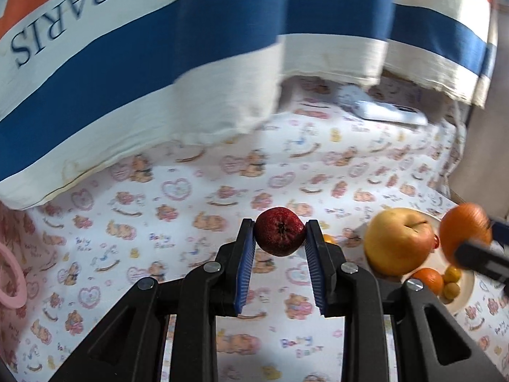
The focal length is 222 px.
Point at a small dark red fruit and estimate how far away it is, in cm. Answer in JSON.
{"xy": [280, 231], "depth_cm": 11.2}
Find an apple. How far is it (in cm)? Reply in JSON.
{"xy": [399, 240], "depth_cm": 19.8}
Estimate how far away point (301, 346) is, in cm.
16.3
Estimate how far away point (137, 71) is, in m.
0.134
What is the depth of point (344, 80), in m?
0.189
